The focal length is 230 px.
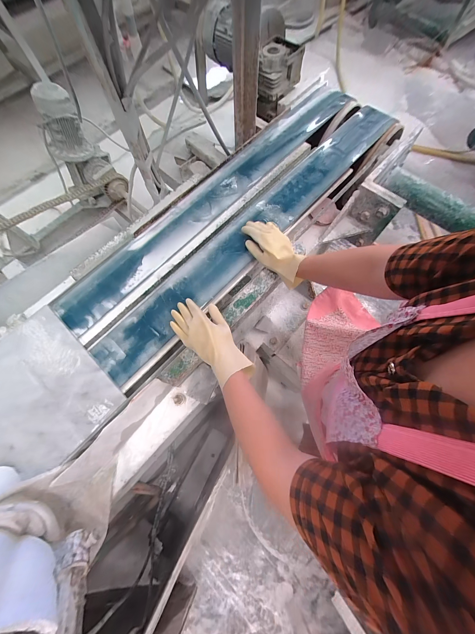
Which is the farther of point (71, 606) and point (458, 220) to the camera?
point (458, 220)

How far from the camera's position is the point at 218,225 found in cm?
61.0

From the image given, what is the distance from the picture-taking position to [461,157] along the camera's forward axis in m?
1.70

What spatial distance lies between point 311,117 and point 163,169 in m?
0.63

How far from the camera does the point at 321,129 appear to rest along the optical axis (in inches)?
29.03

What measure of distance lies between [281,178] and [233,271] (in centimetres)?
33.5

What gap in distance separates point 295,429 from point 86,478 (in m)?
0.90

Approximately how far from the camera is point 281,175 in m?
0.66

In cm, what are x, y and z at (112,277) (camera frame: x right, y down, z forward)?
(-31.0, -9.8, 56.7)

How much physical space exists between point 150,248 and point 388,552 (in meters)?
0.62

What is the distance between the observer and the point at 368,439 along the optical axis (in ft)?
0.68

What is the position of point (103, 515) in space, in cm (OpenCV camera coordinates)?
(-26.5, 39.4, 45.5)

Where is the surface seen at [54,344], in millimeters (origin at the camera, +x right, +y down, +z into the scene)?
(-398, 59, 498)

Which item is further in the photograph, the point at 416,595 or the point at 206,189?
the point at 206,189

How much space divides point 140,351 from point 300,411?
880 millimetres

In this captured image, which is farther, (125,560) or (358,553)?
(125,560)

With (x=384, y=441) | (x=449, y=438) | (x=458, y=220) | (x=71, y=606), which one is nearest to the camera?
(x=449, y=438)

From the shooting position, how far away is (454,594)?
0.368 feet

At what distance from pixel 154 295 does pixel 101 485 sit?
15.91 inches

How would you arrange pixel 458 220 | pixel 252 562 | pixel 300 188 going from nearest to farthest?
pixel 300 188, pixel 458 220, pixel 252 562

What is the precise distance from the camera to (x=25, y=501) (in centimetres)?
38.2

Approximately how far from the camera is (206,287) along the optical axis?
545mm

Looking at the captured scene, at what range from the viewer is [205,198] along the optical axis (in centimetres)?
62.7
